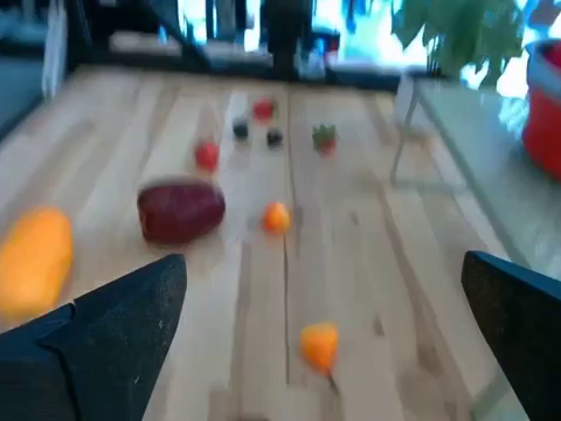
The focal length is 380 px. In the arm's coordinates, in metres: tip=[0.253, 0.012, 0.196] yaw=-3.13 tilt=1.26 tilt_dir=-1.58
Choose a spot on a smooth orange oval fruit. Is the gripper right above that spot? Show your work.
Smooth orange oval fruit: at (32, 259)
Where the gripper would land: below the image
Gap right in the image ≈ -0.214 m
Gap up in the image ≈ 0.134 m
Image right, in the arm's axes = (cos(yaw), sin(yaw)) = (cos(-3.13), sin(-3.13)) = (-1.000, -0.012)
Image up, in the arm's axes = (-sin(yaw), cos(yaw)) = (0.012, -1.000)
Move = gap right * image right + gap up * image up = -0.214 * (-1.000, -0.012) + 0.134 * (0.012, -1.000) = (0.216, -0.131) m
Goal = tip + move = (0.253, 0.012) + (0.216, -0.131) = (0.469, -0.119) m
Distance to move = sqrt(0.216^2 + (-0.131)^2) = 0.253 m
Lined up (within 0.02 m)? 0.253 >= 0.02, so no
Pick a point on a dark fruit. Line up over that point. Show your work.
Dark fruit: at (179, 204)
Where the gripper would land: below the image
Gap right in the image ≈ -0.114 m
Gap up in the image ≈ 0.205 m
Image right, in the arm's axes = (cos(yaw), sin(yaw)) = (cos(-3.13), sin(-3.13)) = (-1.000, -0.012)
Image up, in the arm's axes = (-sin(yaw), cos(yaw)) = (0.012, -1.000)
Move = gap right * image right + gap up * image up = -0.114 * (-1.000, -0.012) + 0.205 * (0.012, -1.000) = (0.116, -0.204) m
Goal = tip + move = (0.253, 0.012) + (0.116, -0.204) = (0.369, -0.192) m
Distance to move = sqrt(0.116^2 + (-0.204)^2) = 0.235 m
Lined up already (within 0.02 m)? 0.235 >= 0.02, so no
